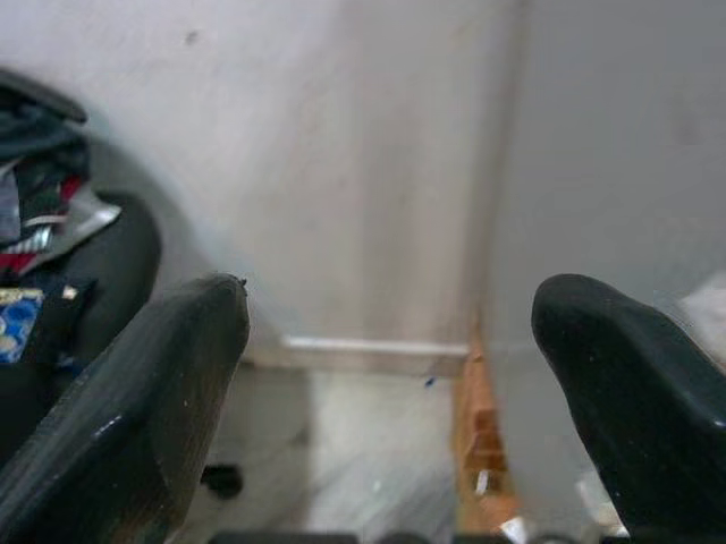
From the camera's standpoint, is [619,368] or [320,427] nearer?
[619,368]

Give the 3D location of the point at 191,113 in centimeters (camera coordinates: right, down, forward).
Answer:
(-24.0, -21.5, 63.3)

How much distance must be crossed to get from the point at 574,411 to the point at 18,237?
1.955 feet

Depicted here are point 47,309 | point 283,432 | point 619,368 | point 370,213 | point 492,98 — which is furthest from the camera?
point 283,432

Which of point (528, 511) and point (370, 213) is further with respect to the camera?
point (370, 213)

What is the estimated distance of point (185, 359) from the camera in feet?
0.223

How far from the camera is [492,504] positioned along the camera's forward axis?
58.3 centimetres

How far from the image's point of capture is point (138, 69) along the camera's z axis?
59.7cm

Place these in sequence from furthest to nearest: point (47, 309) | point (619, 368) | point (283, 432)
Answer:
point (283, 432) → point (47, 309) → point (619, 368)

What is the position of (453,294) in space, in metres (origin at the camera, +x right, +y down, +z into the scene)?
(0.153, 0.041, 0.823)

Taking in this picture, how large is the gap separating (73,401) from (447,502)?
82.7cm

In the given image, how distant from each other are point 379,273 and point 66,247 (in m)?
0.460

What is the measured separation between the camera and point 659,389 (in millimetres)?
66

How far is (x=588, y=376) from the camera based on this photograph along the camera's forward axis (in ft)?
0.277

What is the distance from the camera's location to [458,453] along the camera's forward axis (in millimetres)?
817

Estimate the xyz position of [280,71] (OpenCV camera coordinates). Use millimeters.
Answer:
(-109, -252, 587)

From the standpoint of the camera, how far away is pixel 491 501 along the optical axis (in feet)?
1.933

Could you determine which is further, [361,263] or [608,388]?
[361,263]

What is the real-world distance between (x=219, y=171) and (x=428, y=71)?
33.3 cm

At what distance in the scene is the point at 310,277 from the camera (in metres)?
0.822

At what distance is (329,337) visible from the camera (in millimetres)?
919

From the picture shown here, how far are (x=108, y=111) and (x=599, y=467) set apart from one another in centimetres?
72.8

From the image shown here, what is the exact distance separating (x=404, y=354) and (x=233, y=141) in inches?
20.07
